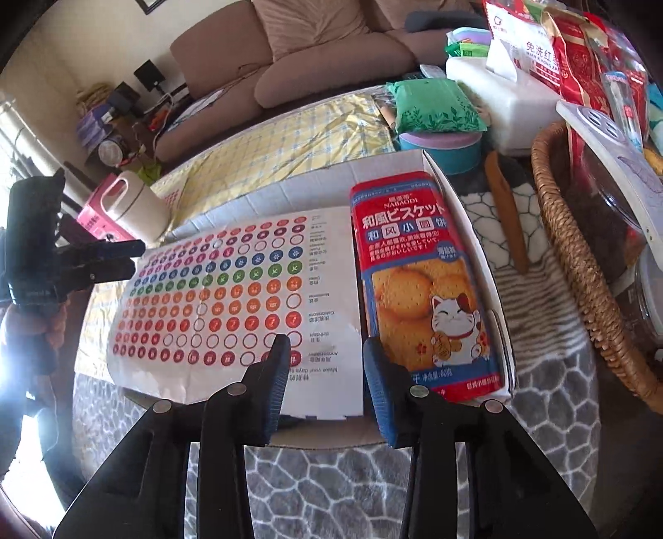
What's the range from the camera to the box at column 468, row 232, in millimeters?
It's roughly 138 millimeters from the lens.
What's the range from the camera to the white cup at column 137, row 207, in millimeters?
It's roughly 351 millimeters from the lens.
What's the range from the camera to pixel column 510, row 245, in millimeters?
It's roughly 189 millimeters from the lens.
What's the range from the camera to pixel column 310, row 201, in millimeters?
It's roughly 240 millimeters from the lens.
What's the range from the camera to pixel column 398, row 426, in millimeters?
It's roughly 65 millimeters from the lens.
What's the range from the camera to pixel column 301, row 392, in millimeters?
It's roughly 133 millimeters from the lens.
